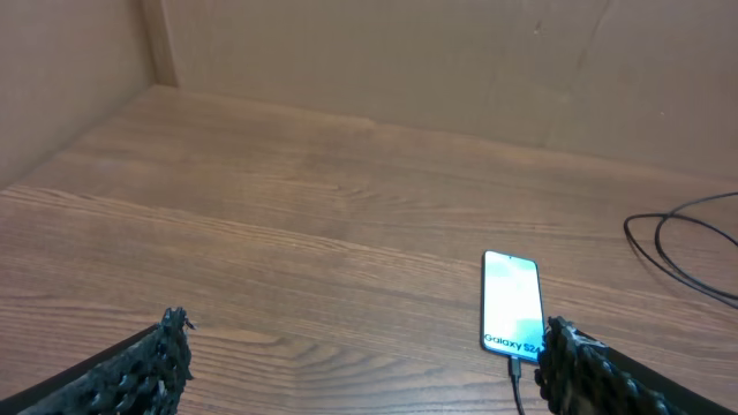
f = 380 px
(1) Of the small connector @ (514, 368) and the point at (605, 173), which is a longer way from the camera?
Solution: the point at (605, 173)
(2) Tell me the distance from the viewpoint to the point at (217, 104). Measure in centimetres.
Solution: 79.6 centimetres
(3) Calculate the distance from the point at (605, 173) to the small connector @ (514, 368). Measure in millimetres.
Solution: 531 millimetres
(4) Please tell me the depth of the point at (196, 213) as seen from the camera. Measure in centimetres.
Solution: 54.6 centimetres
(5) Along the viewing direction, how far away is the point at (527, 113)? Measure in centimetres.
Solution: 77.3 centimetres
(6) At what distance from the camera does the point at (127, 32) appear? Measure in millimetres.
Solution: 742 millimetres
